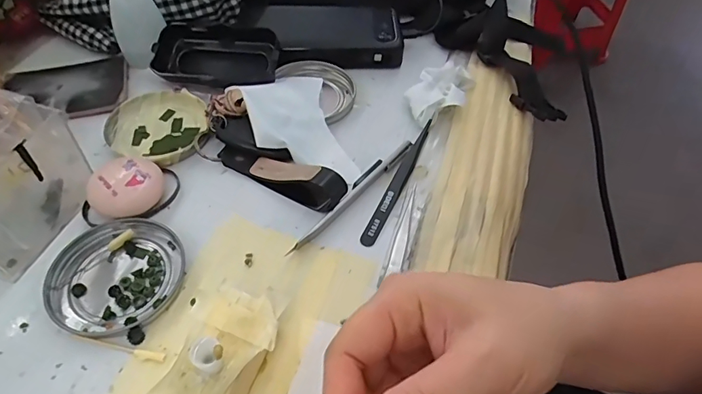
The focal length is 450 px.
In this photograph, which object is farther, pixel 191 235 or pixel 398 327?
pixel 191 235

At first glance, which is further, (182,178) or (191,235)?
(182,178)

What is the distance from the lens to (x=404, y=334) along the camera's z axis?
0.193 meters

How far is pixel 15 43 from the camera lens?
42.5cm

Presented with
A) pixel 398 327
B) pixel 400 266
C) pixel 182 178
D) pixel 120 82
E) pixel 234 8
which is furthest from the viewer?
pixel 234 8

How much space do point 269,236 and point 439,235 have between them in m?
0.117

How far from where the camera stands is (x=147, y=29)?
38.9 centimetres

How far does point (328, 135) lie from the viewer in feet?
1.197

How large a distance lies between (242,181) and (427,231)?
140 millimetres

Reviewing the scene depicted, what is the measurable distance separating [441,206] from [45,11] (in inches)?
16.23

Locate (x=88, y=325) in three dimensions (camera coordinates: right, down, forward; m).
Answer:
(-0.154, 0.075, 0.265)

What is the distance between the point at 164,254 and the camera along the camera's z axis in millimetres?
297

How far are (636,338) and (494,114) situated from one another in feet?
0.674

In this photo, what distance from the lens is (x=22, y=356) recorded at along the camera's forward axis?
0.254 metres

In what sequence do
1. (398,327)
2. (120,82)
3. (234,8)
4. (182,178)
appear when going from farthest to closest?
(234,8) → (120,82) → (182,178) → (398,327)

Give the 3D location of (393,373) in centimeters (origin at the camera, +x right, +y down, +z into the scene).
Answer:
(2.0, 8.2, 20.9)

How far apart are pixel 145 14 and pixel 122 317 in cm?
26.0

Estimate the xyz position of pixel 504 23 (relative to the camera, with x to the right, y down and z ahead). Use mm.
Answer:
(156, -177, 460)

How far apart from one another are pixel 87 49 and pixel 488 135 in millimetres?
374

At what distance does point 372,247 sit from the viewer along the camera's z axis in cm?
30.7

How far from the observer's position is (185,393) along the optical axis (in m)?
0.215

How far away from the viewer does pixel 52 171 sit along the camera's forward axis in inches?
12.33

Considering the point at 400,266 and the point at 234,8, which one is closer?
the point at 400,266
